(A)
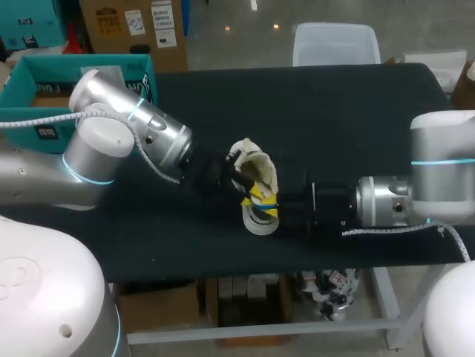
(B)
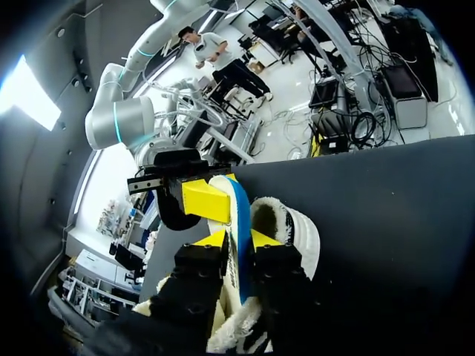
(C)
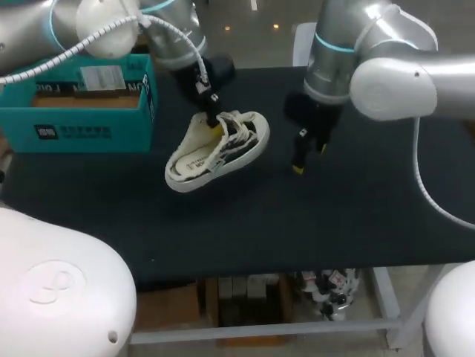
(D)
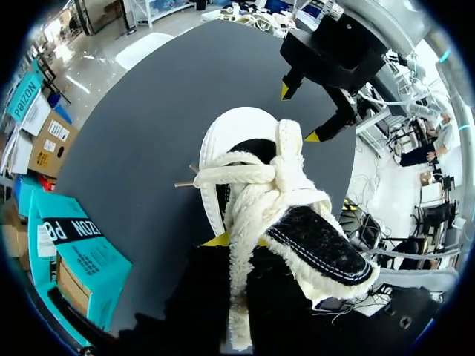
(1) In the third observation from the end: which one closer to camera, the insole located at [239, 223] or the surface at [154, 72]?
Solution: Pretty sure it's the insole located at [239, 223].
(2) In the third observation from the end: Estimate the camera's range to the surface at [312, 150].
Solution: The surface at [312, 150] sits about 1.098 m away.
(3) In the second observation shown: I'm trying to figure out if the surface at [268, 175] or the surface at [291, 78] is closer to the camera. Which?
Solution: The surface at [268, 175], by the look of it.
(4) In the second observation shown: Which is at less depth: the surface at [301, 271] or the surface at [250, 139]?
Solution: Should be the surface at [301, 271].
